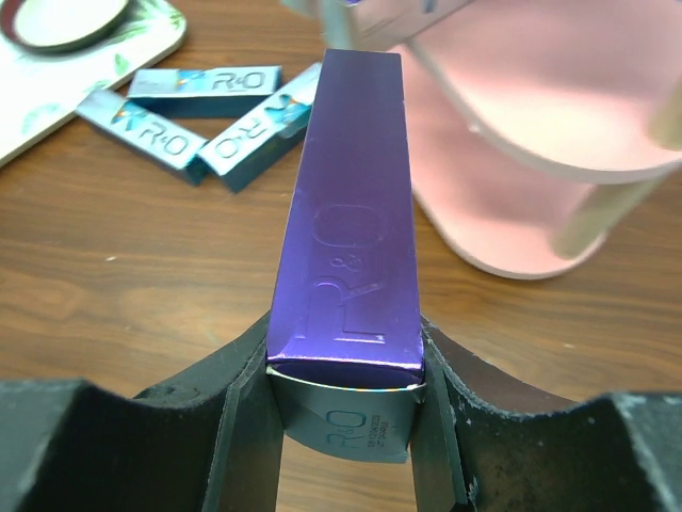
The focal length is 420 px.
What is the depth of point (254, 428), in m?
0.089
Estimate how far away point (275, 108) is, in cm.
48.8
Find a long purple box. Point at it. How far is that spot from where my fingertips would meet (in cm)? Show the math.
Where the fingertips would meet: at (345, 313), depth: about 14.9 cm
Long purple box: at (344, 330), depth: about 10.6 cm
Ahead = object depth - fingertip depth = 10.6 - 14.9 = -4.3 cm
Right of the fingertips: about 0.0 cm
Down from the fingertips: about -0.1 cm
Total distance = sqrt(ahead^2 + right^2 + down^2) = sqrt((-4.3)^2 + 0.0^2 + (-0.1)^2) = 4.3 cm
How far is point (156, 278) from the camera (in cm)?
45.6
